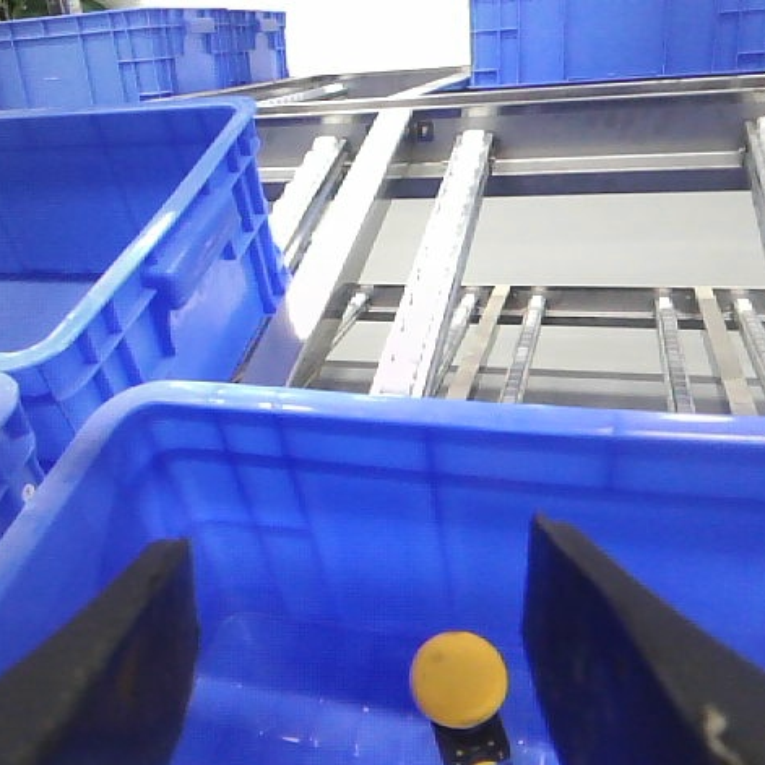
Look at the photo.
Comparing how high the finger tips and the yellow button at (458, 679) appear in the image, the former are higher.
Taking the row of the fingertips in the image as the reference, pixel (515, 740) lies below it.
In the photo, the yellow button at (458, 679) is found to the right of the gripper.
